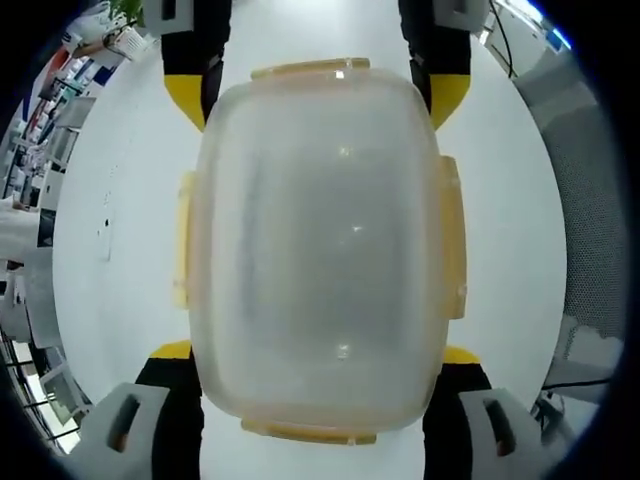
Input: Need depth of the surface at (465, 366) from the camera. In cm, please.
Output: 6.3 cm
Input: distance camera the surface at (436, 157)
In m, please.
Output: 0.067 m
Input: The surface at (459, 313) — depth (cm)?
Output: 6.2 cm
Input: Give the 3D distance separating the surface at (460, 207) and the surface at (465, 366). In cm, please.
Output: 6.6 cm
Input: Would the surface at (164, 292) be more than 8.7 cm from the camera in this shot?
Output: yes
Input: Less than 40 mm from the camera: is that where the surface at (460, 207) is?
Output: no
